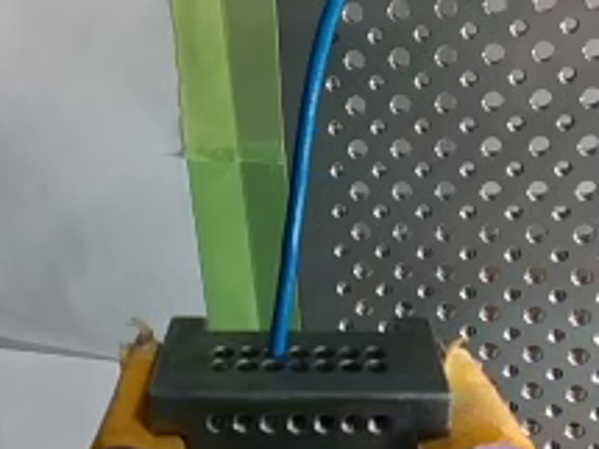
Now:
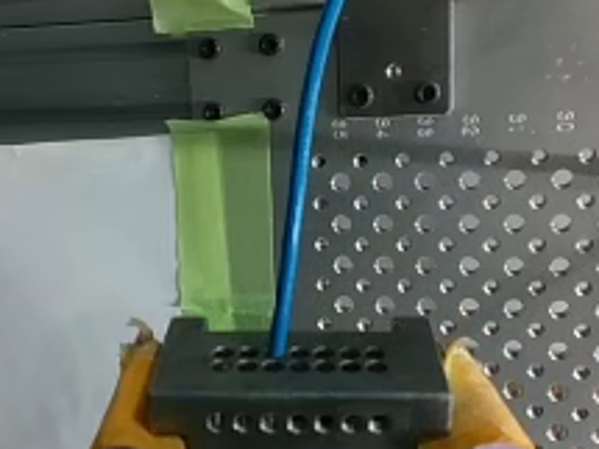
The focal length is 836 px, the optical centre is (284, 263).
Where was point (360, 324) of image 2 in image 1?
[375, 172]
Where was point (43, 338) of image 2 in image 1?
[44, 195]
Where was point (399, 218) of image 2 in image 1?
[417, 51]
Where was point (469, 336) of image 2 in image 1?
[491, 178]
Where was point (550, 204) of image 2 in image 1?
[583, 29]
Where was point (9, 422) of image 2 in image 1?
[16, 283]
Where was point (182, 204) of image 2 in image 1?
[182, 45]
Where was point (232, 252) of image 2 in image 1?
[238, 95]
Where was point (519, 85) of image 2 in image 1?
out of view
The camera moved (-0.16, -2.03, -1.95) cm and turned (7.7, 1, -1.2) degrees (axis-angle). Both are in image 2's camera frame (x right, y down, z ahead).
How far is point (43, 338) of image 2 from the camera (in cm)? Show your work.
Same point in image 1: (44, 195)
Lens distortion: small
With the camera's turn undone = (44, 195) rotated by (-7.7, -1, 1.2) degrees = (29, 302)
Parallax in y = 302 - 338 = -36 px
Pixels from centre = 302 - 263 = 39 px
Depth = (focal length · move down - pixels from centre · move ahead) / parallax = (836 · (-2.03) - 39 · (-1.95)) / (-36) = (-1697.08 - (-76.05)) / (-36) = -1621.03 / (-36) = 45.0 cm
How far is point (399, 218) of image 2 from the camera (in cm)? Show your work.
Same point in image 1: (417, 51)
Lens distortion: small
With the camera's turn undone = (417, 51) rotated by (-7.7, -1, 1.2) degrees = (402, 170)
Parallax in y = 170 - 218 = -48 px
Pixels from centre = 170 - 263 = -93 px
Depth = (focal length · move down - pixels from centre · move ahead) / parallax = (836 · (-2.03) - (-93) · (-1.95)) / (-48) = (-1697.08 - 181.35) / (-48) = -1878.43 / (-48) = 39.1 cm
